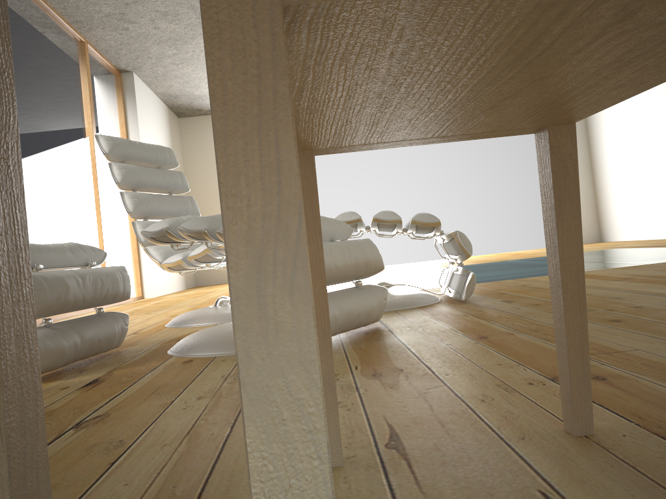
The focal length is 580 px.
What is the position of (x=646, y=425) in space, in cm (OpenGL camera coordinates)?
(40, -25, -74)

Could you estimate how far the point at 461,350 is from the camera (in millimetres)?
1371

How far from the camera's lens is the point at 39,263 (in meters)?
1.70

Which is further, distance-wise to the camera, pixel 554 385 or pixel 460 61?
pixel 554 385

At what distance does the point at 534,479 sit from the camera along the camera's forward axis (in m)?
0.61

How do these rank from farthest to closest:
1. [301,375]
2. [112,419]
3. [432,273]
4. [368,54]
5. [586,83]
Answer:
[432,273] → [112,419] → [586,83] → [368,54] → [301,375]

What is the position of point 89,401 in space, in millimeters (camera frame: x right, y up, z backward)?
(-530, -368, -1256)

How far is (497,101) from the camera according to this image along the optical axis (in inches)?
21.2

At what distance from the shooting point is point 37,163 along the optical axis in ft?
13.4

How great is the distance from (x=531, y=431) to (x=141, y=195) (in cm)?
242

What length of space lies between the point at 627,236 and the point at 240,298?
8479 millimetres

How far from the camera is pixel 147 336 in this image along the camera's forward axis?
2.43 metres

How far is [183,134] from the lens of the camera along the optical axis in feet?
27.3

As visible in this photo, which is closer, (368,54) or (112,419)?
(368,54)

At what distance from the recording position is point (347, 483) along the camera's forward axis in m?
0.66

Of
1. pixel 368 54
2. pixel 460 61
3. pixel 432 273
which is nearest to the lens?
pixel 368 54

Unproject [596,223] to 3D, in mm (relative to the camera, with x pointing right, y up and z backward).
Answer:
(3883, 133, -8489)

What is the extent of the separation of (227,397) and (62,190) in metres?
3.85

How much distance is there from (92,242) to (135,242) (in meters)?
1.19

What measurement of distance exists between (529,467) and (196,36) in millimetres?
5473

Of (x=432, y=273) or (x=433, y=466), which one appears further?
(x=432, y=273)

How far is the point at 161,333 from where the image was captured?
2.47 m

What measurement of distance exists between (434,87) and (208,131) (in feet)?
26.9
